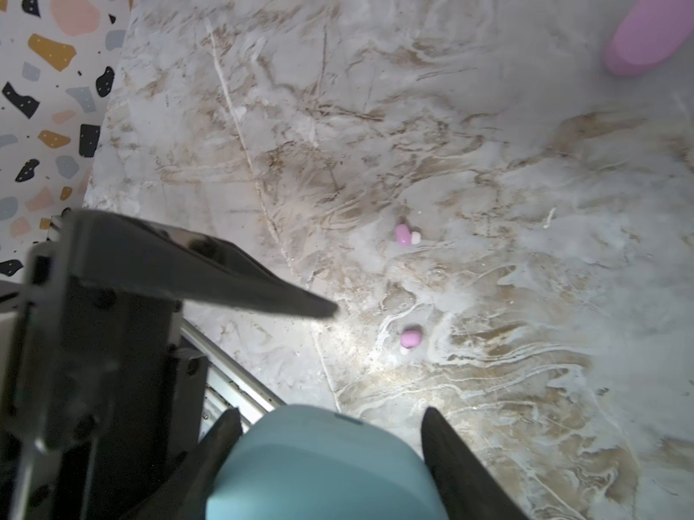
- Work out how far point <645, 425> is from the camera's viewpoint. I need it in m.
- 0.254 m
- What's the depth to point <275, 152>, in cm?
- 35.1 cm
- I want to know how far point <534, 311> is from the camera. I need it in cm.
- 27.4 cm
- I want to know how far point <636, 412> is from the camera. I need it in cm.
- 25.5 cm
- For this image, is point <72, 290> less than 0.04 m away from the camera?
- No
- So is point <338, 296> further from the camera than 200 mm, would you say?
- Yes
